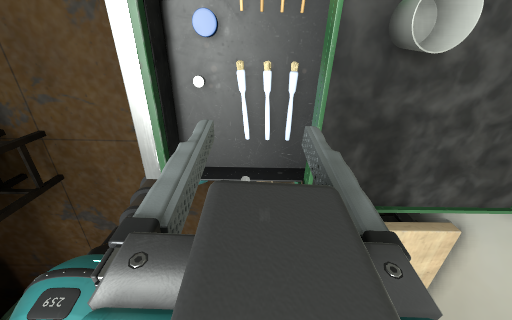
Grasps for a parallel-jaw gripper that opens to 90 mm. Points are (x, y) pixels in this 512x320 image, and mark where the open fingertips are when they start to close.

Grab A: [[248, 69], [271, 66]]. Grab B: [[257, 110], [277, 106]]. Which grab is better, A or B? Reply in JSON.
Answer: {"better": "B", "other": "off_balance"}

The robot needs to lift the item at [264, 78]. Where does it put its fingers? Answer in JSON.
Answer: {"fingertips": [[259, 105], [275, 104]]}

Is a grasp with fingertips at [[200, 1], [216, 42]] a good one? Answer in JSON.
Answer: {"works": true}

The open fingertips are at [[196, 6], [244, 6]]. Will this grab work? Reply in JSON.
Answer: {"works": false, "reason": "slips"}

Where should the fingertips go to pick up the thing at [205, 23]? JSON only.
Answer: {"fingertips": [[199, 41], [214, 4]]}

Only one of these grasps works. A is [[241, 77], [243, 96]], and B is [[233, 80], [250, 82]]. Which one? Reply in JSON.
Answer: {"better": "B", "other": "too_narrow"}

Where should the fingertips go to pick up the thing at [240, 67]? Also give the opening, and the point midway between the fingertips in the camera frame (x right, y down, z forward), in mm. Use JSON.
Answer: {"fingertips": [[229, 99], [257, 97]], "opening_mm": 58, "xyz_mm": [-26, -130, 455]}

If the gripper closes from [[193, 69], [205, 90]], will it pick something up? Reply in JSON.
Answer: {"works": true}

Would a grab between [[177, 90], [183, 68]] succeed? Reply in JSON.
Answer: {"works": false, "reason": "misses"}

